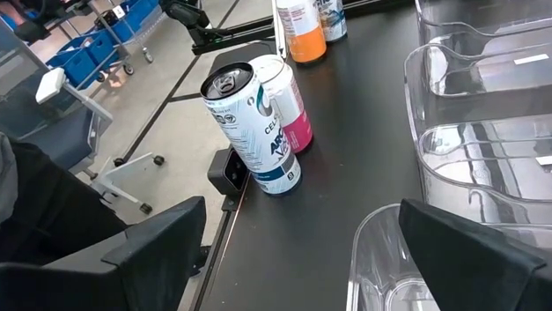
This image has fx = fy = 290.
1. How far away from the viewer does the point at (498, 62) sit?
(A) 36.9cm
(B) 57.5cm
A
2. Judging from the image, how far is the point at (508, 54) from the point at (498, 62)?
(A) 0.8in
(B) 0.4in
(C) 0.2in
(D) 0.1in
A
